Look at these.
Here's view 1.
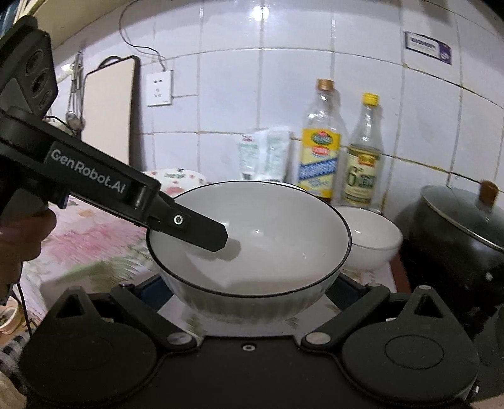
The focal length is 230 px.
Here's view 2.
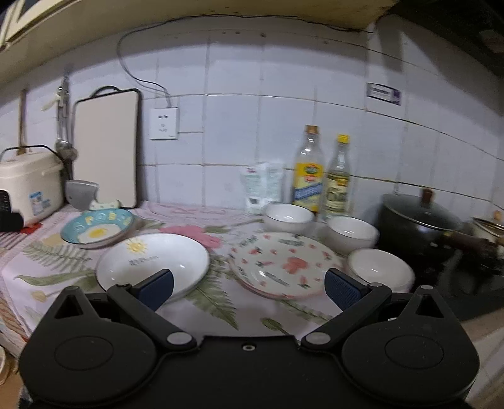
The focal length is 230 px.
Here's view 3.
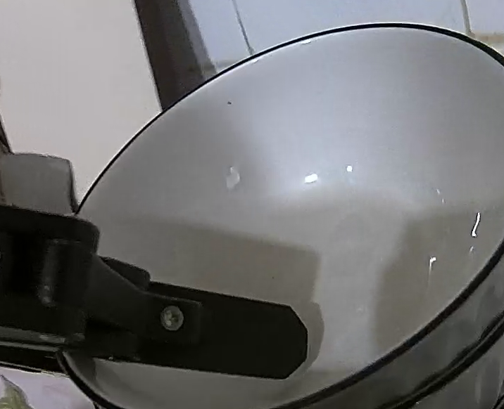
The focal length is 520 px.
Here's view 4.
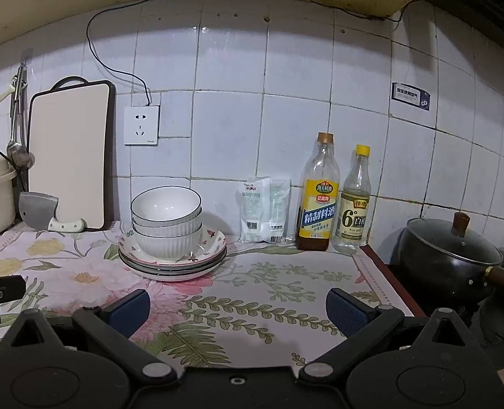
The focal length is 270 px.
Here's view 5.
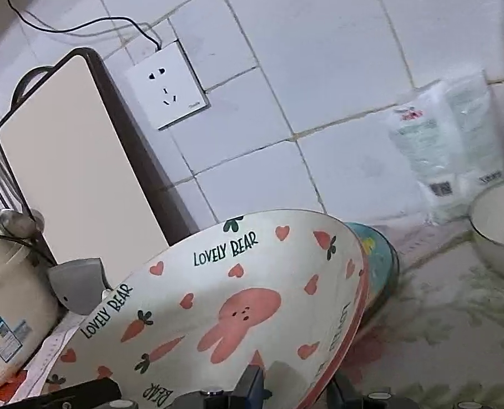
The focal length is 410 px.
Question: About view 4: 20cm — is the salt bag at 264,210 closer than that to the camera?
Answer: No.

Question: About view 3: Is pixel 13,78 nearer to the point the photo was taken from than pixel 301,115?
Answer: No.

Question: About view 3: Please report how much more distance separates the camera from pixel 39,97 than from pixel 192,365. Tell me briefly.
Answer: Roughly 35.3cm.

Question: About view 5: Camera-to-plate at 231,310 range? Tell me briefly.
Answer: Looks like 21.0cm.

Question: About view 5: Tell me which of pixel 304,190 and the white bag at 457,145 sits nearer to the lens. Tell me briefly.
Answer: The white bag at 457,145, by the look of it.

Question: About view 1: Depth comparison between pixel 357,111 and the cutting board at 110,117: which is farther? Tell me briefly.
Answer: That would be the cutting board at 110,117.

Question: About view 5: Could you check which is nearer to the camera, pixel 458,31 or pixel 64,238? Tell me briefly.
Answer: It's pixel 458,31.

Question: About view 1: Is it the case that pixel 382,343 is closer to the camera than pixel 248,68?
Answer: Yes.

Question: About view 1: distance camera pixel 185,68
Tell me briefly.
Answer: The camera is 47.4cm from pixel 185,68.

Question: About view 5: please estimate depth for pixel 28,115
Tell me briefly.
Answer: Maybe 57.1cm.

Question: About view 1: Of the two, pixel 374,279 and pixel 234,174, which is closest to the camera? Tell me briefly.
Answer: Pixel 374,279 is nearer.

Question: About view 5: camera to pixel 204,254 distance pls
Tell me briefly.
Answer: Pixel 204,254 sits about 24.8cm away.

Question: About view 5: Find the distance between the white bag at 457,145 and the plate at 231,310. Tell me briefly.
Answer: That's roughly 29.8cm.

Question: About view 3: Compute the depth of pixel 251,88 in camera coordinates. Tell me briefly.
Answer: I'd say 15.5cm.

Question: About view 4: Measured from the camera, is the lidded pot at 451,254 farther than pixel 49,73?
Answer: No.

